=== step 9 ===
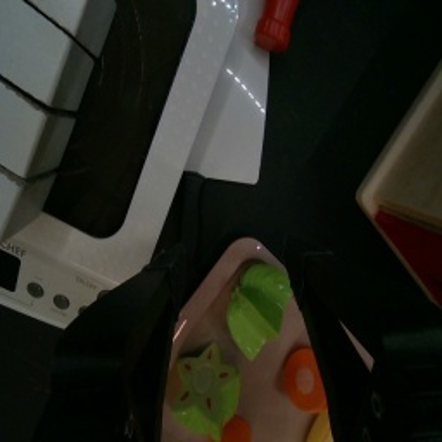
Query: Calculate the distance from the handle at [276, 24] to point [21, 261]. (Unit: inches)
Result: Going straight from the handle at [276, 24] to point [21, 261] covers 7.0 in.
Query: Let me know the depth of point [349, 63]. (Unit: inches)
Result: Seen from the camera, point [349, 63] lies at a depth of 7.6 in.
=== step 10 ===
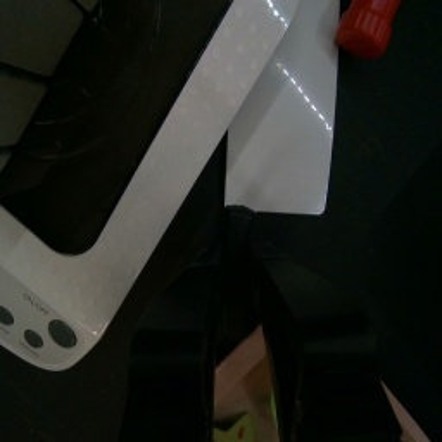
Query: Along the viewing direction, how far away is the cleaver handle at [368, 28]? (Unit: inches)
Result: The cleaver handle at [368, 28] sits 4.4 in from the camera.
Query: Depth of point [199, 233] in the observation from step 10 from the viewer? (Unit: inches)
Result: Relative to the camera, point [199, 233] in the observation from step 10 sits at a depth of 5.8 in.
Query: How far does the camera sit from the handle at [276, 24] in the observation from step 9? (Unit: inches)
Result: Looking through the camera, the handle at [276, 24] in the observation from step 9 is about 6.2 in away.
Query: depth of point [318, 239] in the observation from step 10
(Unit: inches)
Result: From where the picture was taken, point [318, 239] in the observation from step 10 is about 5.9 in away.
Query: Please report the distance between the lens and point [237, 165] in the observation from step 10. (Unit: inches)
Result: Looking through the camera, point [237, 165] in the observation from step 10 is about 5.5 in away.
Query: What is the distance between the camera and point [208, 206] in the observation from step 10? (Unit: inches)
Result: From where the picture was taken, point [208, 206] in the observation from step 10 is about 5.7 in away.
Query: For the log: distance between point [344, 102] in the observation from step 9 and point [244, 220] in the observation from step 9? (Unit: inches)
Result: Point [244, 220] in the observation from step 9 lies at a distance from point [344, 102] in the observation from step 9 of about 3.8 in.
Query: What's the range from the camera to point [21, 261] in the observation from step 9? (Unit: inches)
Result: The camera sees point [21, 261] in the observation from step 9 at a depth of 5.9 in.
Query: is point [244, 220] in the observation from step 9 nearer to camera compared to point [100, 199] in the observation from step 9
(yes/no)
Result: No.
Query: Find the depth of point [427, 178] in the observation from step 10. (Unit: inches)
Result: Along the camera's viewing axis, point [427, 178] in the observation from step 10 is 5.9 in out.
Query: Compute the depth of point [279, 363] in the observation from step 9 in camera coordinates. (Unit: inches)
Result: Point [279, 363] in the observation from step 9 sits 8.8 in from the camera.
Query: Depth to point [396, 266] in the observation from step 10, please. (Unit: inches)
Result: The depth of point [396, 266] in the observation from step 10 is 6.1 in.
